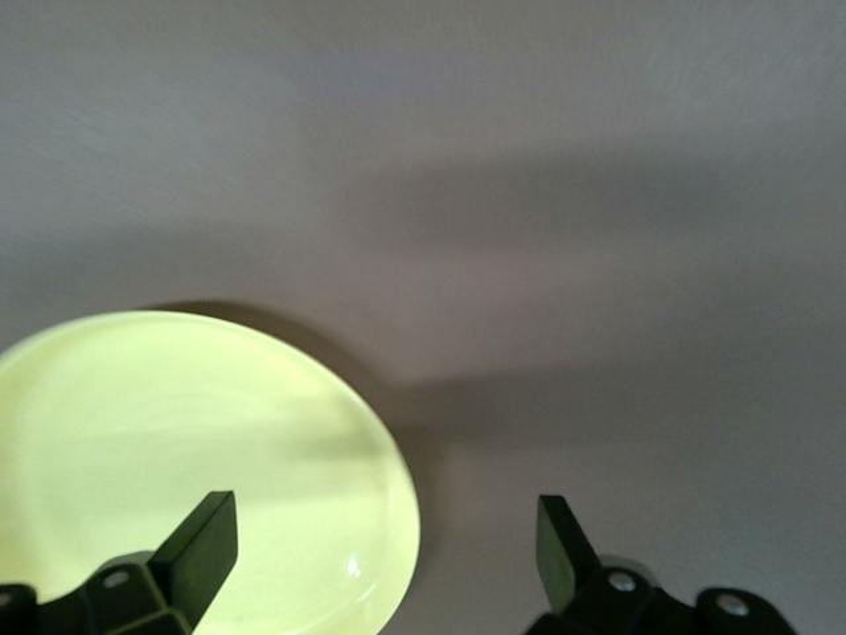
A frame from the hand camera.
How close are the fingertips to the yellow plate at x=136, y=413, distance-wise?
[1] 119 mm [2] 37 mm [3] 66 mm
1
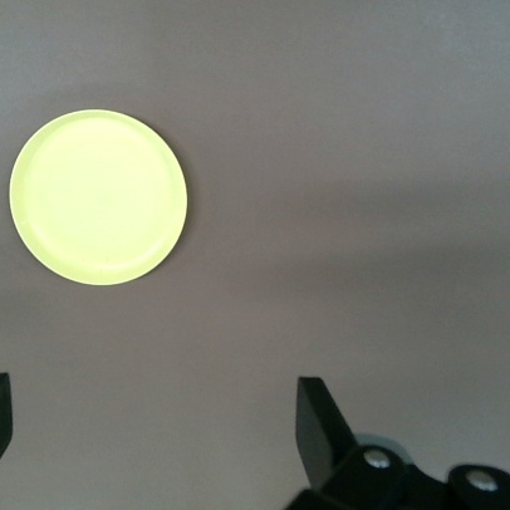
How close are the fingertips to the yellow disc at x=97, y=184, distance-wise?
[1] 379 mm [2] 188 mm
1
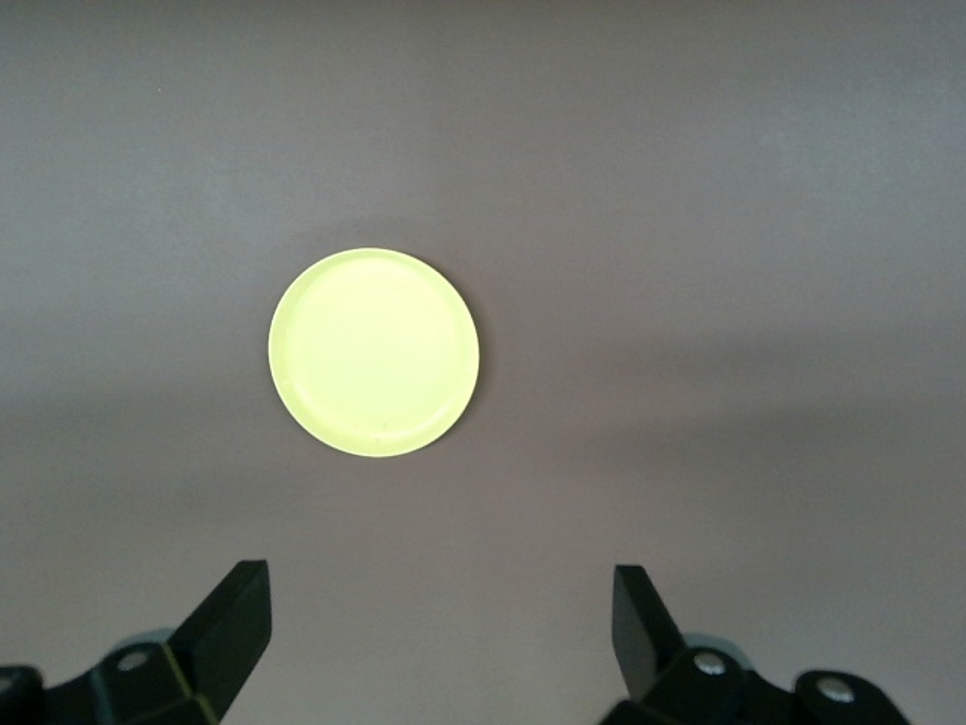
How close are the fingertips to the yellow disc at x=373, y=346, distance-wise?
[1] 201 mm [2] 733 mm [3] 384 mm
3
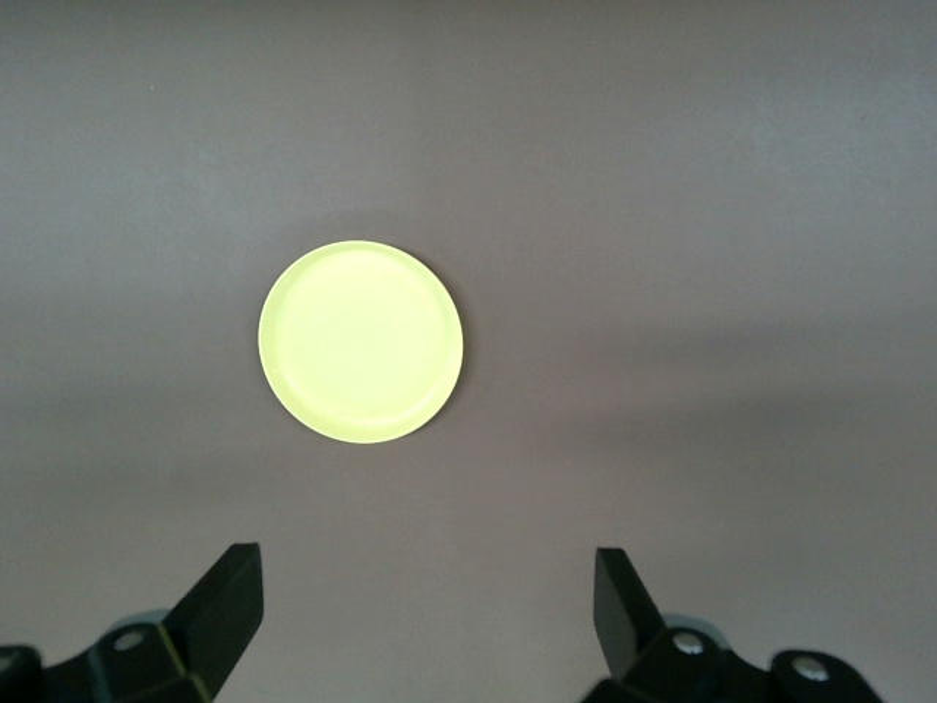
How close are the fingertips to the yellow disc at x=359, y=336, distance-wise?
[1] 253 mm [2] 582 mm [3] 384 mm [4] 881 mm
3
